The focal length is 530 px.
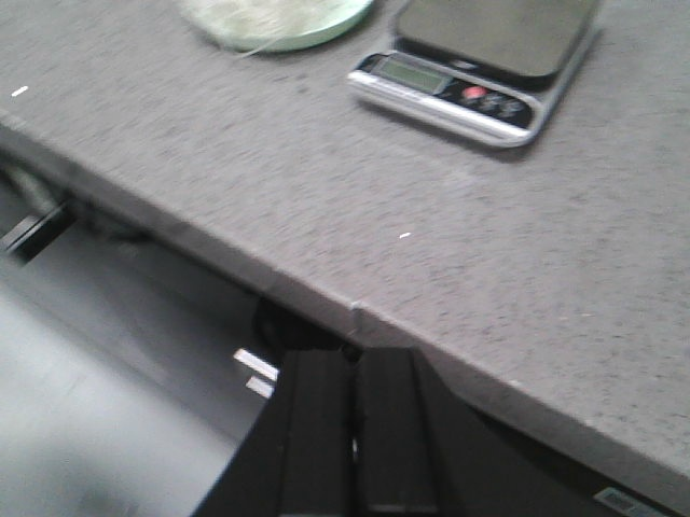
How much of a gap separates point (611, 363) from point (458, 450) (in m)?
0.252

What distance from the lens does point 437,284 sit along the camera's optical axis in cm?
32.1

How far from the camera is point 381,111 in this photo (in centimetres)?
41.5

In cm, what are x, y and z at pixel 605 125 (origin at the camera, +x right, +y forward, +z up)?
(19.8, 40.3, 9.1)

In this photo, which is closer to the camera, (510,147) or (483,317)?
(483,317)

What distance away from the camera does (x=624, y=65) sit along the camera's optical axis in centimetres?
44.6

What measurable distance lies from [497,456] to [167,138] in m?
0.375

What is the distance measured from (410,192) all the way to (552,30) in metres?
0.180

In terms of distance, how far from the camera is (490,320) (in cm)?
30.6

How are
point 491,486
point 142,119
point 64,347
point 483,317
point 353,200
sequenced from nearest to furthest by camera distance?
1. point 491,486
2. point 483,317
3. point 353,200
4. point 142,119
5. point 64,347

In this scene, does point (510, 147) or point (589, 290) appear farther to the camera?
point (510, 147)

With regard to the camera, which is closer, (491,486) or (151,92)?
(491,486)

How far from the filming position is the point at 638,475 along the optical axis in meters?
0.276

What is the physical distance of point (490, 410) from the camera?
315mm

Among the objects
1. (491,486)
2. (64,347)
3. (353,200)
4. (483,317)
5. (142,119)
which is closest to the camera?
(491,486)

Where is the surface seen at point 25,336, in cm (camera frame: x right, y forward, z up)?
(-77.3, 130.9, -22.2)

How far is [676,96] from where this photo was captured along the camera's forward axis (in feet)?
1.384

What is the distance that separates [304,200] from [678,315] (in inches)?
9.29

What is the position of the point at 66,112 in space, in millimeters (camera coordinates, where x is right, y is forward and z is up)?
(-215, 418, 104)

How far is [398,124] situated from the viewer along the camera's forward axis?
1.329 feet

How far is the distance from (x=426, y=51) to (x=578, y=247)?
7.40 inches

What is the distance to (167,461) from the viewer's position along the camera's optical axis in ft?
3.741

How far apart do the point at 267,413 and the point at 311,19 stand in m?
0.418
